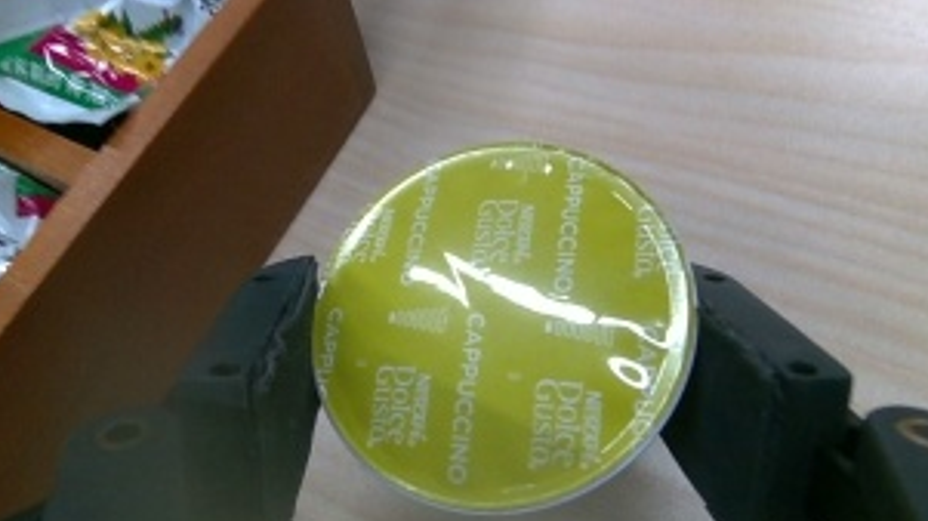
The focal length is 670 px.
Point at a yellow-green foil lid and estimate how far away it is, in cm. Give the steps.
Position in the image: (504, 328)
Edge pixels: (343, 437), (664, 224)
Span in the image = √((664 - 343)² + (437 - 224)²) = 385 px
Physical span ≈ 4.8 cm
Depth = focal length · physical span / span in the image = 670 · 4.8 / 385 = 8.4 cm
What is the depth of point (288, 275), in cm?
9.1
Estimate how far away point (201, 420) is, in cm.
6.8
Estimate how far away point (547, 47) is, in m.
0.176
